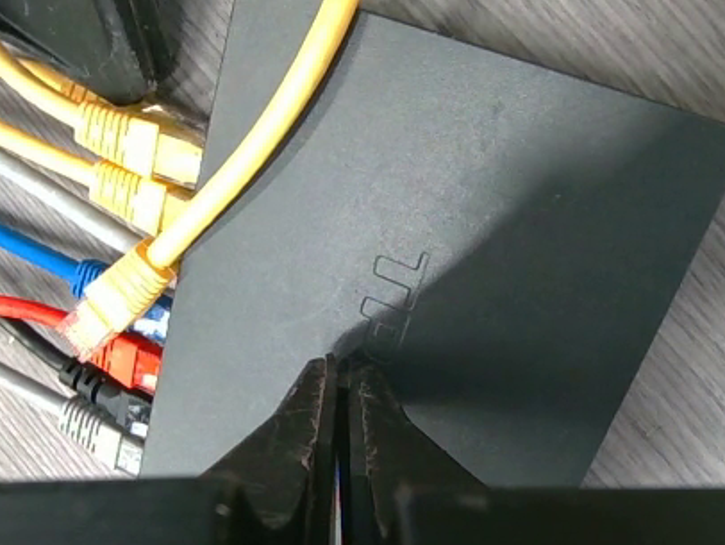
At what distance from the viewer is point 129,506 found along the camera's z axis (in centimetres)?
3.5

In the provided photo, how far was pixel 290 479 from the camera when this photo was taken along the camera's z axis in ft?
0.271

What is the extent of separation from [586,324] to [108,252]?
133mm

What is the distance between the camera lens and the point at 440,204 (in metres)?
0.136

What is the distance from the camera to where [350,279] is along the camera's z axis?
146 millimetres

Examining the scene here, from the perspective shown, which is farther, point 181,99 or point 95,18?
point 181,99

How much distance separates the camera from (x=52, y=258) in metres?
0.191

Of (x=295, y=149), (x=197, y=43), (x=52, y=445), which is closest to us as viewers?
(x=295, y=149)

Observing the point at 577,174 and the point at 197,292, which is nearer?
the point at 577,174

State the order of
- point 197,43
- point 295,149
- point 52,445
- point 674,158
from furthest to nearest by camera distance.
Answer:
point 52,445 → point 197,43 → point 295,149 → point 674,158

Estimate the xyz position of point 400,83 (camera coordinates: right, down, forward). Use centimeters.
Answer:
(0.7, -3.6, 13.3)

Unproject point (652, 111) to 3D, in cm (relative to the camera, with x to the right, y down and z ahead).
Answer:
(5.0, -2.7, 12.0)

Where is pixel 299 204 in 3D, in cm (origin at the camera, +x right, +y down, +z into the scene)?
(-1.3, -1.4, 14.5)

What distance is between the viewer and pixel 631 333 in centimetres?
13.0

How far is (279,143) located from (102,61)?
0.154 ft

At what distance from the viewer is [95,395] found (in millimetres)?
191

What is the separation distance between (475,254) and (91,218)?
104 millimetres

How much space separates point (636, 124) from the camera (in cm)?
12.2

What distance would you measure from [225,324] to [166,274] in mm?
18

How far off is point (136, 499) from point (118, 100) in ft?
0.486

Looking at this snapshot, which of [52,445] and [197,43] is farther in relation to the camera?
[52,445]

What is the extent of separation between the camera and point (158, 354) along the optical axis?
176 millimetres

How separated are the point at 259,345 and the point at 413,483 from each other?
81mm
